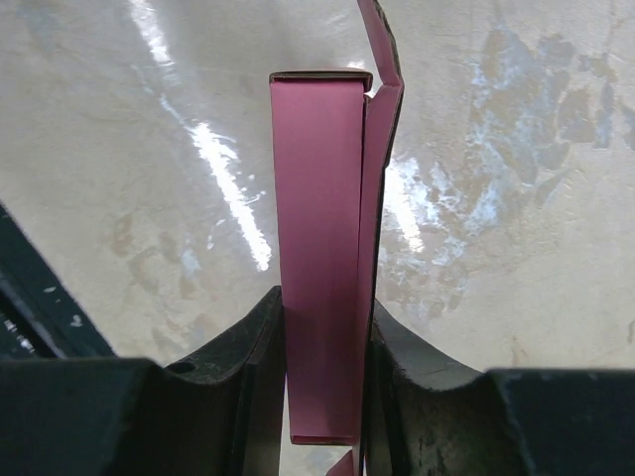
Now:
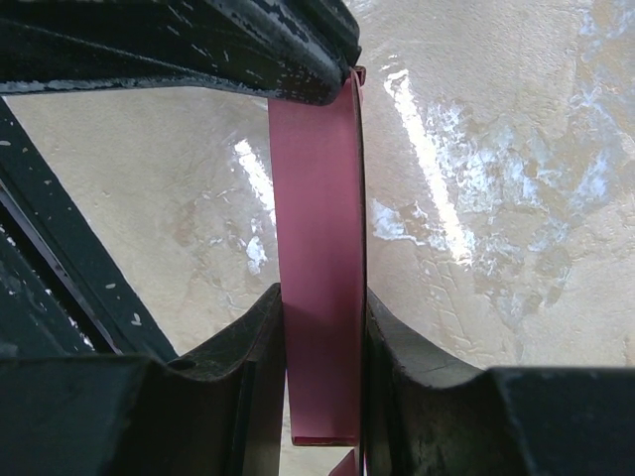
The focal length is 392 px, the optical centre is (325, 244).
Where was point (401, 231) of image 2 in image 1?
hidden
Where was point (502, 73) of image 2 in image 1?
[408, 113]
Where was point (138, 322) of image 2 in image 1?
[78, 324]
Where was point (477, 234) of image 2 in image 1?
[389, 250]
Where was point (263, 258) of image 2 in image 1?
[197, 267]
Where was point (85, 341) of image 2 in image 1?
[23, 343]
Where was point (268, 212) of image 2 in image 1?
[202, 227]
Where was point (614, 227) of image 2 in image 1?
[503, 246]
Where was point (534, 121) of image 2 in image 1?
[435, 155]
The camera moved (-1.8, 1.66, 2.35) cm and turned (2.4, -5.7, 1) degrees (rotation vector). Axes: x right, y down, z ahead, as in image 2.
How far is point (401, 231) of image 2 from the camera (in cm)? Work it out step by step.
Match in image 1: hidden, so can't triangulate
Depth by eye ≈ 19.8 cm
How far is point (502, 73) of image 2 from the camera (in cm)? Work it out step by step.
Match in image 1: (408, 113)
Lens distortion: small
Without the rotation = (408, 113) rotated by (-2.4, 5.7, -1) degrees = (446, 126)
Shift in x = 446 - 502 = -56 px
Pixels from centre = 446 - 325 = 121 px
Depth = (focal length * move right - pixels from centre * move ahead) / shift = (392 * (-1.8) - 121 * 2.35) / (-56) = (-705.6 - 284.35) / (-56) = -989.95 / (-56) = 17.7 cm
